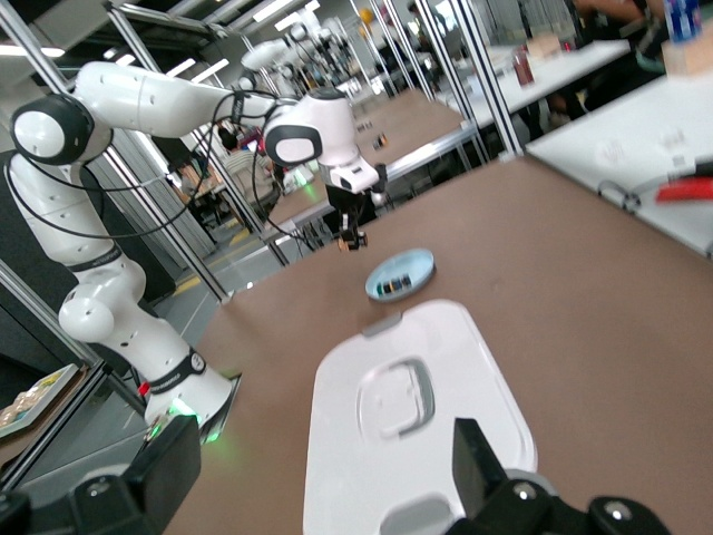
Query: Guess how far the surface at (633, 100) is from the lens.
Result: 1.32m
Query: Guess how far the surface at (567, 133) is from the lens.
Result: 1.36m
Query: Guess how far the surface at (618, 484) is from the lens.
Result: 0.46m
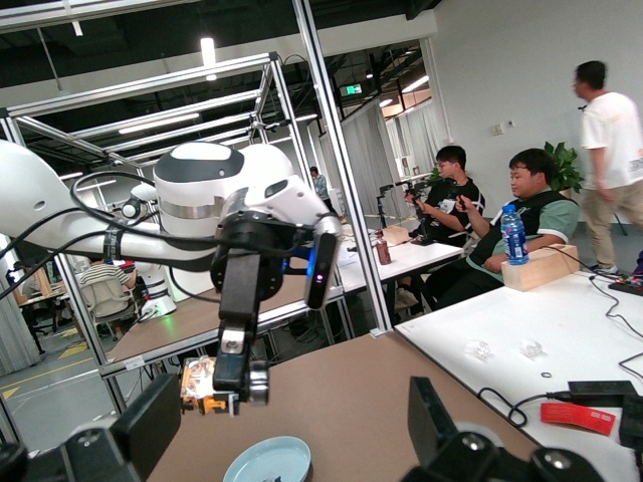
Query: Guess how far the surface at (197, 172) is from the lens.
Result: 0.48m
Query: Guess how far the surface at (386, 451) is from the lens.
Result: 0.79m
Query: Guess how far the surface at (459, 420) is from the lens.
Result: 0.82m
